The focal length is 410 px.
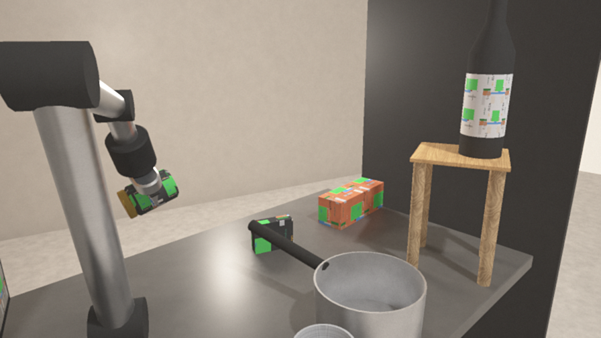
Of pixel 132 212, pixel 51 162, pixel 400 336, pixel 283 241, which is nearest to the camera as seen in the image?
pixel 51 162

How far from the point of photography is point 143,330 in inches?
18.03

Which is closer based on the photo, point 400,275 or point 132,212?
point 400,275

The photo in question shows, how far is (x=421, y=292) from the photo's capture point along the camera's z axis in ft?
2.04

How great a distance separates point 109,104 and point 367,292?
0.51 meters

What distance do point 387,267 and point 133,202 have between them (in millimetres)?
500

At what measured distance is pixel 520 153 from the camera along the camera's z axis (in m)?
1.02

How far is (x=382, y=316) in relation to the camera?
541 mm

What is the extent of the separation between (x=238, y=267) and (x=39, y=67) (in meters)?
0.62

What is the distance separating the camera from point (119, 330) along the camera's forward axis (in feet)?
1.46

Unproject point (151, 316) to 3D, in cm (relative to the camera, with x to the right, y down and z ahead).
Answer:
(-25.2, 25.0, 68.8)

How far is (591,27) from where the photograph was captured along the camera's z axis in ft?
2.83

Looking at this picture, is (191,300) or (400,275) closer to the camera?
(400,275)

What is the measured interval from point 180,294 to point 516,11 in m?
0.98

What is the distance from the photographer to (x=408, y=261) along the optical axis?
0.81 metres

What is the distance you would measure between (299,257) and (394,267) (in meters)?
0.16

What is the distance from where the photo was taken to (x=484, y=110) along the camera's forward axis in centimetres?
71.4

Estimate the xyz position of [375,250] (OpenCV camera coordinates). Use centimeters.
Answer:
(16.8, 18.1, 90.0)

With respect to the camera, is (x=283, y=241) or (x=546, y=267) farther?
(x=546, y=267)

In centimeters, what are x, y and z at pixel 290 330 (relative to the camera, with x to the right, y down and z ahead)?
(-1.6, 25.9, 64.9)

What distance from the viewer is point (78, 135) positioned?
32.8cm

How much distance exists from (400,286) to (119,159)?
0.53 m

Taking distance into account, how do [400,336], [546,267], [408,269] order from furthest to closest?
[546,267] → [408,269] → [400,336]
